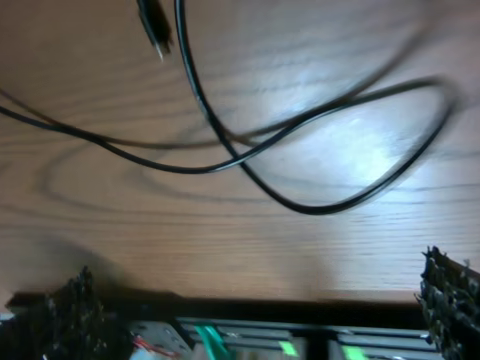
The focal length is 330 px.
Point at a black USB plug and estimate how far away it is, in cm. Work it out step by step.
Pixel: (153, 23)
Endpoints: (145, 31), (167, 22)
Apparent span = sqrt((167 - 145)**2 + (31 - 22)**2) = 24 px
Actual span ~ 1.3 cm
Depth = focal length * actual span / apparent span = 330 * 1.3 / 24 = 17.9 cm
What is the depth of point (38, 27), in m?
0.197
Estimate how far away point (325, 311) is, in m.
0.299
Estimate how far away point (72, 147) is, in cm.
25.3
